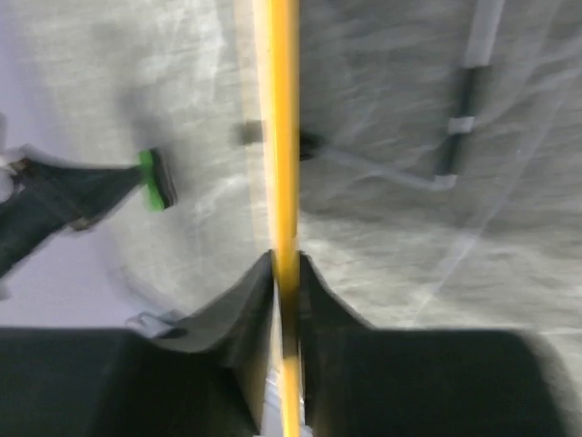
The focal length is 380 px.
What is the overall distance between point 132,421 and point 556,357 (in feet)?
0.98

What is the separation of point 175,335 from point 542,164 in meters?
0.21

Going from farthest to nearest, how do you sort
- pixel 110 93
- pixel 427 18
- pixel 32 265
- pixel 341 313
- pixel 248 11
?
pixel 32 265 → pixel 110 93 → pixel 248 11 → pixel 427 18 → pixel 341 313

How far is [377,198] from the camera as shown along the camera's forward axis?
0.941 feet

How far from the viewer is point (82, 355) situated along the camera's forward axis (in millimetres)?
33

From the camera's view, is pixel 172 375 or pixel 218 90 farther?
pixel 218 90

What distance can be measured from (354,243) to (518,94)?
17.1 cm

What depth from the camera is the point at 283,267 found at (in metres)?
0.11

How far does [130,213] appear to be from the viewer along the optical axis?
64.8 cm

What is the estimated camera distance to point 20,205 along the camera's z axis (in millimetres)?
381

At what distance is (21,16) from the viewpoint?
0.56 m

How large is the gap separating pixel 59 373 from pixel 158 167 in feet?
1.45

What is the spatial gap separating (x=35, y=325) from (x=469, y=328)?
0.80 meters

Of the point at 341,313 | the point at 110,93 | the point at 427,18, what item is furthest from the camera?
the point at 110,93

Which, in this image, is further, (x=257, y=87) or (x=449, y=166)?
(x=257, y=87)

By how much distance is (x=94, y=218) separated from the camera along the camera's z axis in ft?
1.30

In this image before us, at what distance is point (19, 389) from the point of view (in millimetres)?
32

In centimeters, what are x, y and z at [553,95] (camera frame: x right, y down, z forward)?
(13.1, -6.1, 18.4)

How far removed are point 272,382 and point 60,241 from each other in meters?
0.49

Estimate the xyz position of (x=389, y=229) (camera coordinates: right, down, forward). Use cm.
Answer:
(7.7, 0.9, 29.4)

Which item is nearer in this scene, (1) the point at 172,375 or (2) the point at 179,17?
(1) the point at 172,375

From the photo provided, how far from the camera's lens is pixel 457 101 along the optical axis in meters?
0.21

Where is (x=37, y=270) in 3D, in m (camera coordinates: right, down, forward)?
(-0.482, 0.098, 0.724)
